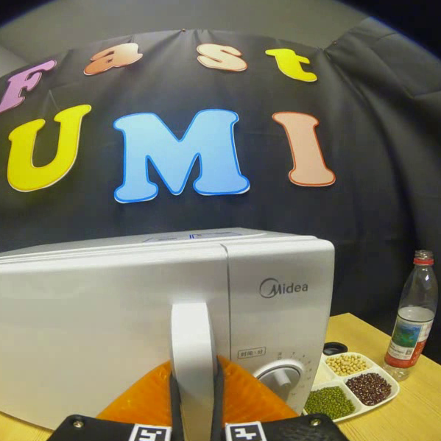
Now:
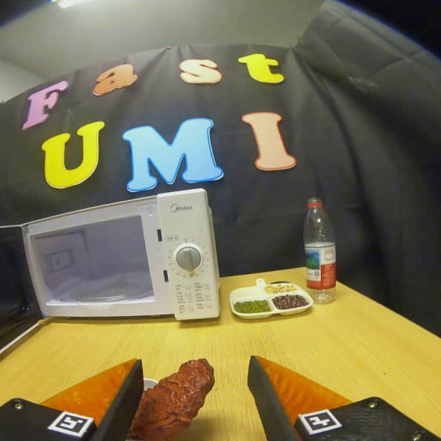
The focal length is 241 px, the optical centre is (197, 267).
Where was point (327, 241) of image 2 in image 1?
[428, 312]
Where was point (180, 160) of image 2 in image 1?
[192, 162]
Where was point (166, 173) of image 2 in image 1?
[171, 179]
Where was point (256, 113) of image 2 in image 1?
[289, 113]
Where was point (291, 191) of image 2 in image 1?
[327, 215]
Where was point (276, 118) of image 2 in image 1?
[312, 121]
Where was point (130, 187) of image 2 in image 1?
[119, 196]
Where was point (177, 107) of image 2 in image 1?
[191, 93]
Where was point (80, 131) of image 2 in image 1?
[59, 116]
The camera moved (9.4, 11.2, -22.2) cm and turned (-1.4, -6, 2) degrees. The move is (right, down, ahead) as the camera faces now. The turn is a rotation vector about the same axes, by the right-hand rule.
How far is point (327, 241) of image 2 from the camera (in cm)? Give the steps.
In image 1: (428, 312)
Lens distortion: too large to triangulate
Depth by eye ≈ 39.1 cm
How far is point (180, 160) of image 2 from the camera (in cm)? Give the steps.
In image 1: (192, 162)
Lens distortion: too large to triangulate
Depth by eye ≈ 78.2 cm
